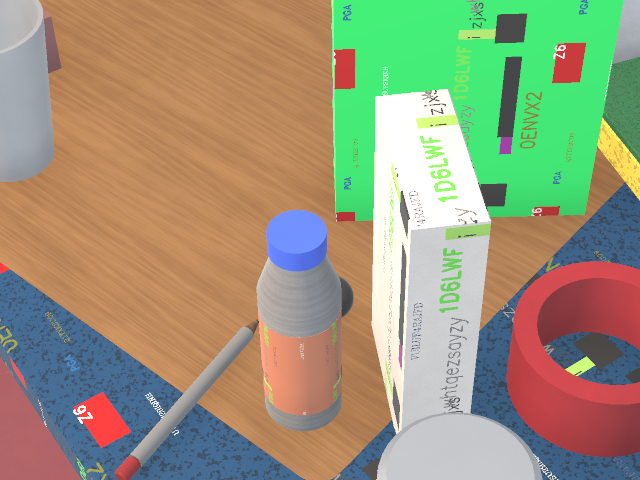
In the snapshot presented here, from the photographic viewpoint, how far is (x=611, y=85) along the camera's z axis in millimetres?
894

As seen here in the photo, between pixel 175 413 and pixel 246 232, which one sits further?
pixel 246 232

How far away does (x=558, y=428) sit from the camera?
723mm

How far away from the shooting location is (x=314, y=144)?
907 millimetres

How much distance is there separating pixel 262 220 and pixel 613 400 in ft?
0.879

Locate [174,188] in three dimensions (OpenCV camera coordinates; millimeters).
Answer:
(-96, -34, 879)

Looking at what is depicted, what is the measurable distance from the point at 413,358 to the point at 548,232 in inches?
8.35

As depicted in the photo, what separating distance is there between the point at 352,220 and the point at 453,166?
0.231m

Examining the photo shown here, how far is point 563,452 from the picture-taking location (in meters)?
0.731

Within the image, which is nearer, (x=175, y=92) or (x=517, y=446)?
(x=517, y=446)

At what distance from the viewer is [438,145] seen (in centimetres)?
63.8

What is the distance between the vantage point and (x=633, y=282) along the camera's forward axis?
0.752 meters

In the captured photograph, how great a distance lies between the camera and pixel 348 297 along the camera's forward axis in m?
0.784

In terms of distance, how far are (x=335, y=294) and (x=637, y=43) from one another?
36.6 centimetres

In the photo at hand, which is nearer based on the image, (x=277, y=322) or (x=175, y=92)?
(x=277, y=322)

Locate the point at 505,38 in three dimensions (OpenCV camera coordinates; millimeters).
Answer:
(105, -114, 751)

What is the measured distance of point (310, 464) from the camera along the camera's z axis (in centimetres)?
72.8
